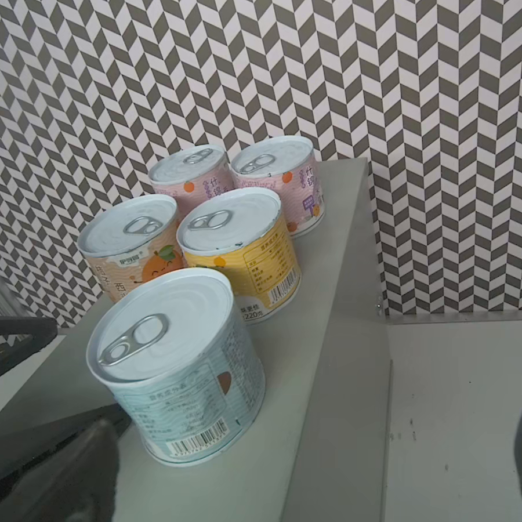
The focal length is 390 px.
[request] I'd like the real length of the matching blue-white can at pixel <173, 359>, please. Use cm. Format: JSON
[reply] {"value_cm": 9}
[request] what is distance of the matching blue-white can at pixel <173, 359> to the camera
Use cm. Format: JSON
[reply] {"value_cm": 17}
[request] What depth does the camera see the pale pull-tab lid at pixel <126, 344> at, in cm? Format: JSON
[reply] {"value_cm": 19}
